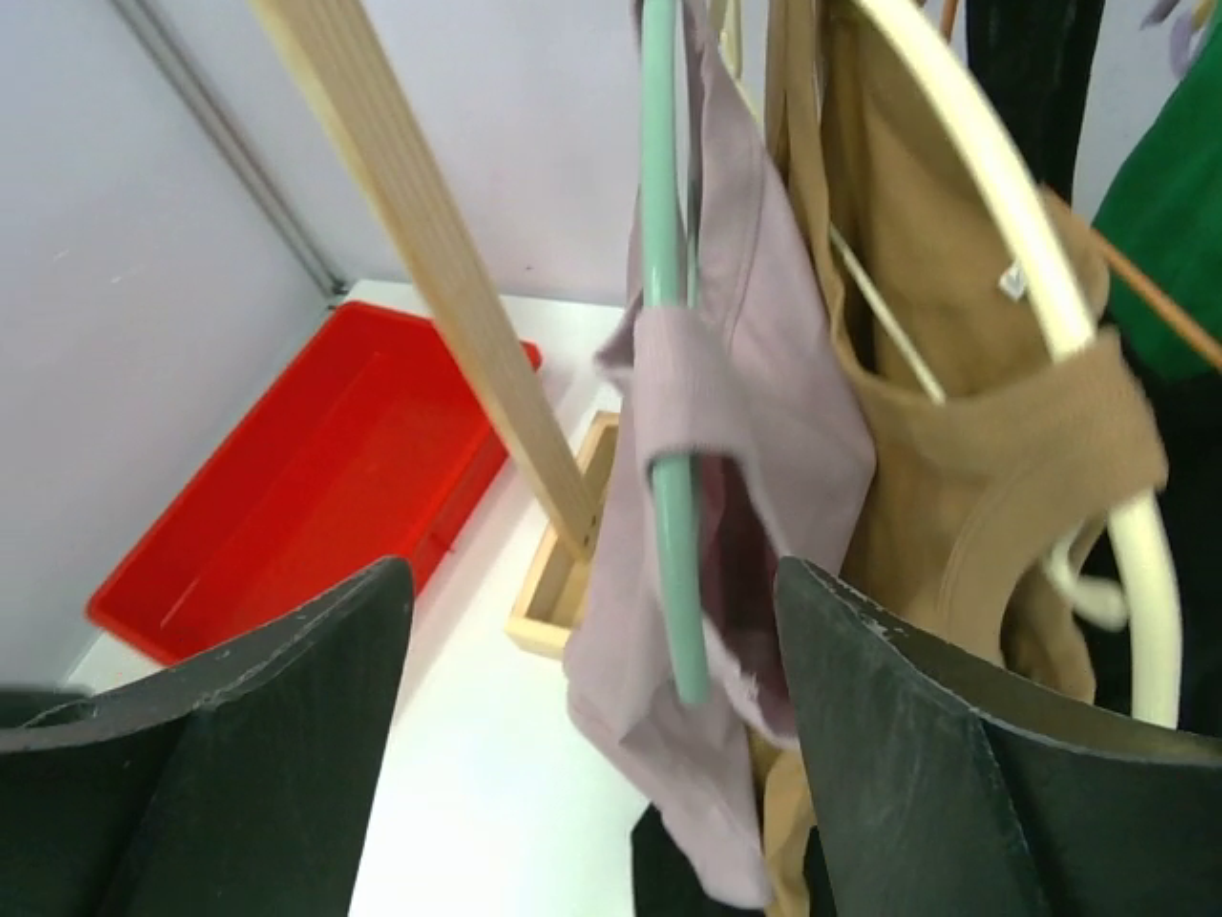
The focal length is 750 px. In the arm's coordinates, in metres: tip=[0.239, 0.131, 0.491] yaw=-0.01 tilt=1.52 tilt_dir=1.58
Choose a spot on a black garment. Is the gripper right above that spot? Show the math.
Black garment: at (1028, 46)
Where the gripper would land: (747, 884)
Error right in the picture ≈ 0.164 m
Error up in the picture ≈ 0.234 m
Picture right, in the arm's axes = (cos(yaw), sin(yaw)) = (cos(-0.01), sin(-0.01)) = (1.000, -0.010)
Picture up, in the arm's axes = (-sin(yaw), cos(yaw)) = (0.010, 1.000)
Move = error right * picture right + error up * picture up = 0.164 * (1.000, -0.010) + 0.234 * (0.010, 1.000) = (0.166, 0.232) m
Target = tip + move = (0.239, 0.131) + (0.166, 0.232) = (0.405, 0.363) m
Distance to move = sqrt(0.166^2 + 0.232^2) = 0.285 m
Lined up (within 0.02 m)? 0.285 >= 0.02, so no
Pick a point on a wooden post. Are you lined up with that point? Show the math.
Wooden post: at (329, 46)
Where the gripper would land: (747, 884)
Error right in the picture ≈ -0.121 m
Error up in the picture ≈ 0.266 m
Picture right, in the arm's axes = (cos(yaw), sin(yaw)) = (cos(-0.01), sin(-0.01)) = (1.000, -0.010)
Picture up, in the arm's axes = (-sin(yaw), cos(yaw)) = (0.010, 1.000)
Move = error right * picture right + error up * picture up = -0.121 * (1.000, -0.010) + 0.266 * (0.010, 1.000) = (-0.118, 0.267) m
Target = tip + move = (0.239, 0.131) + (-0.118, 0.267) = (0.121, 0.398) m
Distance to move = sqrt((-0.118)^2 + 0.267^2) = 0.292 m
Lined up (within 0.02 m)? 0.292 >= 0.02, so no
